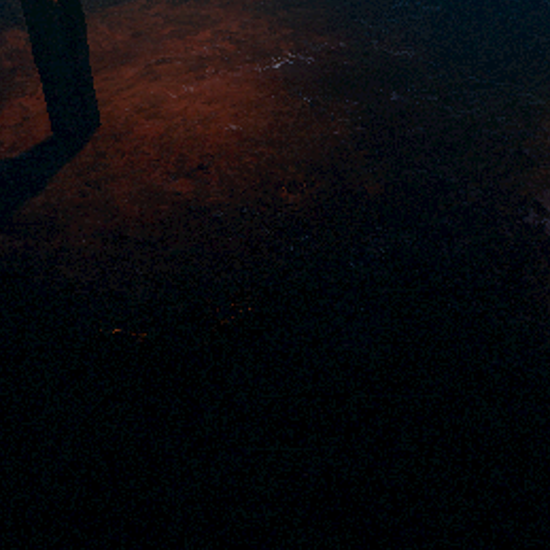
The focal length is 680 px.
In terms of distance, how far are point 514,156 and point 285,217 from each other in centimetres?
243

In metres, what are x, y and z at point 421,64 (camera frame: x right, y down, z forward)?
(1.75, -2.49, 8.47)

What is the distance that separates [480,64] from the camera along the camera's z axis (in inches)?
333

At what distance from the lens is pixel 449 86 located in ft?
26.6

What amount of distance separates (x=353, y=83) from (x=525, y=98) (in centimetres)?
189

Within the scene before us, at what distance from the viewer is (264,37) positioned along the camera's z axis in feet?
29.4

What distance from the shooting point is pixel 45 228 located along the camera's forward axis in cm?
605

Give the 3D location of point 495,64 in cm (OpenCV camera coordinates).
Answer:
(264, -249, 849)

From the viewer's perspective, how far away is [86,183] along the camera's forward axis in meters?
6.64

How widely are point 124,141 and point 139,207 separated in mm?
1139

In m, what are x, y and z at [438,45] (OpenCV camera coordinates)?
(2.03, -2.82, 8.81)

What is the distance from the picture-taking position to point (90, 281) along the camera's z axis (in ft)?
18.1

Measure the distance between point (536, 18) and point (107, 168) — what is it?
6.01m

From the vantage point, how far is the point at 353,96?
25.7 feet

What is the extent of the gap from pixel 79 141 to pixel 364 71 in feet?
11.3

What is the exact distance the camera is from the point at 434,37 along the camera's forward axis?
8965 mm

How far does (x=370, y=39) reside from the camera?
351 inches

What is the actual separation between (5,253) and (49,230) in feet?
1.53
